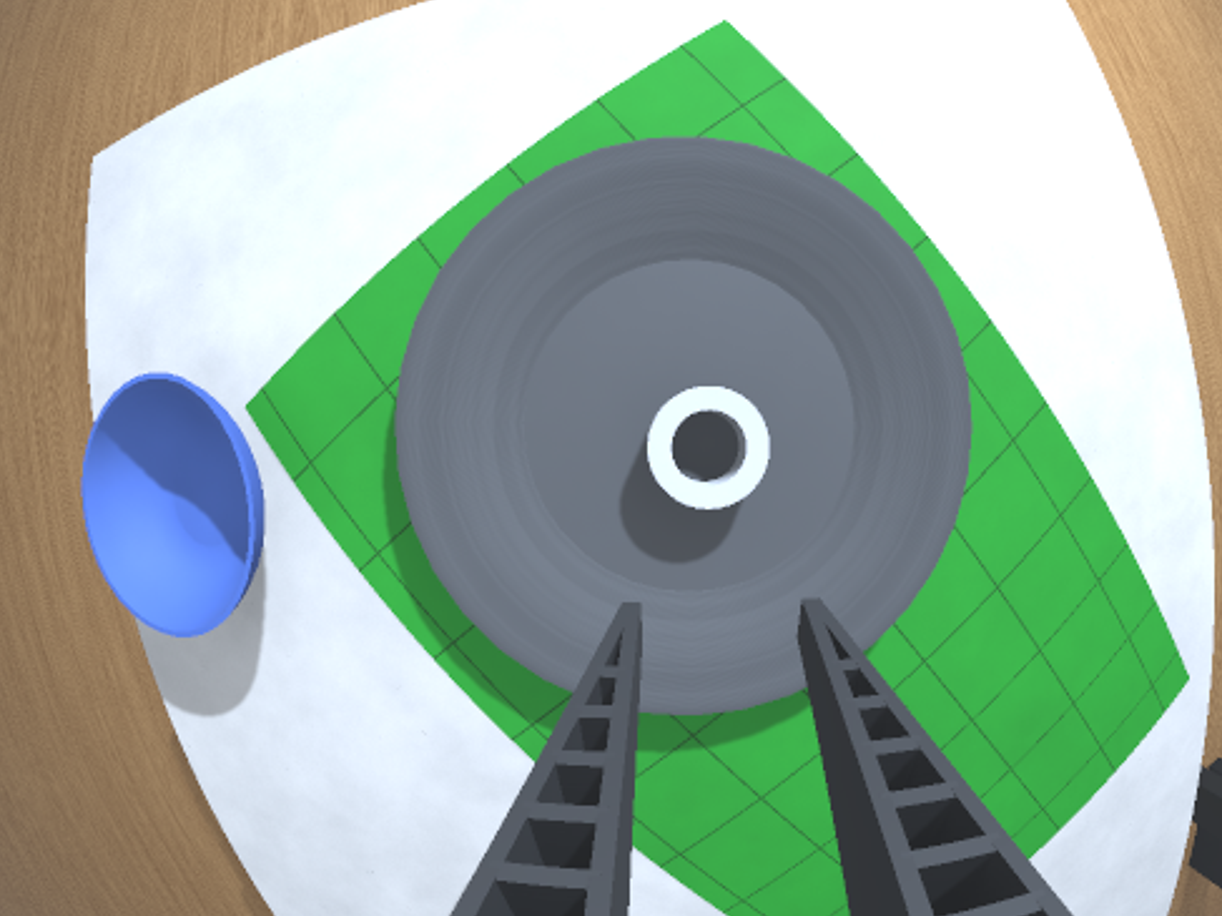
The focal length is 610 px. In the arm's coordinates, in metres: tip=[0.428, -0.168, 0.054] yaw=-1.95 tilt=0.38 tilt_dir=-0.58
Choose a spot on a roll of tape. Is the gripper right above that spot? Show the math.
Roll of tape: pixel (749, 447)
Spot straight below the gripper: (678, 532)
Error right in the image ≈ 0.028 m
Error up in the image ≈ 0.039 m
Image right, in the arm's axes = (cos(yaw), sin(yaw)) = (cos(-1.95), sin(-1.95)) = (-0.370, -0.929)
Image up, in the arm's axes = (-sin(yaw), cos(yaw)) = (0.929, -0.370)
Move = error right × image right + error up × image up = 0.028 × (-0.370, -0.929) + 0.039 × (0.929, -0.370) = (0.026, -0.040) m
New position = tip + move = (0.428, -0.168) + (0.026, -0.040) = (0.454, -0.208) m
Length of the move = √(0.026² + (-0.040)²) = 0.048 m
Lined up (within 0.02 m)? 0.048 ≥ 0.02, so no
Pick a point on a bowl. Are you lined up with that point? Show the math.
Bowl: pixel (171, 505)
Spot straight below the gripper: (678, 532)
Error right in the image ≈ -0.280 m
Error up in the image ≈ 0.005 m
Image right, in the arm's axes = (cos(yaw), sin(yaw)) = (cos(-1.95), sin(-1.95)) = (-0.370, -0.929)
Image up, in the arm's axes = (-sin(yaw), cos(yaw)) = (0.929, -0.370)
Move = error right × image right + error up × image up = -0.280 × (-0.370, -0.929) + 0.005 × (0.929, -0.370) = (0.108, 0.258) m
New position = tip + move = (0.428, -0.168) + (0.108, 0.258) = (0.536, 0.090) m
Length of the move = √(0.108² + 0.258²) = 0.280 m
Lined up (within 0.02 m)? 0.280 ≥ 0.02, so no
